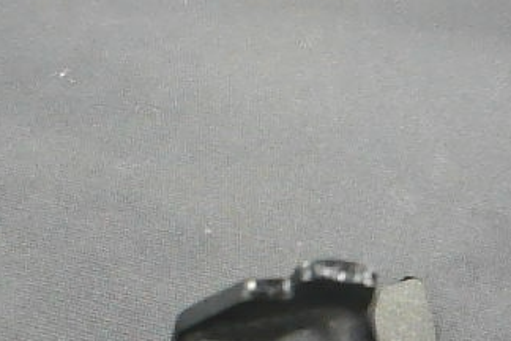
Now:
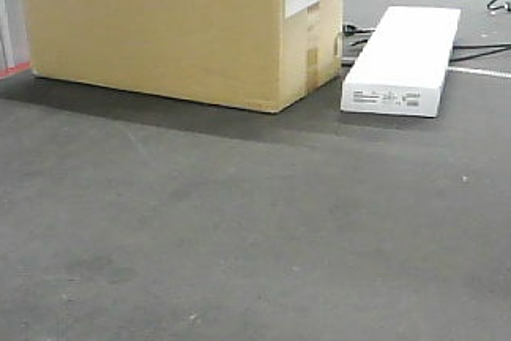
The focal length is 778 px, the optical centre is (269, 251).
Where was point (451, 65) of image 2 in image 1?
out of view
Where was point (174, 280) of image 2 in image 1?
[36, 23]
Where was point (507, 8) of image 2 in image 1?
out of view
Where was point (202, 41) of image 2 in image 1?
out of view
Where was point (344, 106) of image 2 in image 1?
out of view
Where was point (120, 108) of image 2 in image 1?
out of view
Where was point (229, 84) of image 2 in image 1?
out of view
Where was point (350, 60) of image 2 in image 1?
out of view
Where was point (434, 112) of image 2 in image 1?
out of view
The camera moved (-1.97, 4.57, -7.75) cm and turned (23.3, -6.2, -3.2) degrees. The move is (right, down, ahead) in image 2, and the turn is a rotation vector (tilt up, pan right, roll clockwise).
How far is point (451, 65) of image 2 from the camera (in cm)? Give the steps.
In image 1: out of view, so can't triangulate
Depth by eye ≈ 139.3 cm
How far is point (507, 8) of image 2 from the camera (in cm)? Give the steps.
In image 1: out of view, so can't triangulate
Depth by eye ≈ 186.0 cm
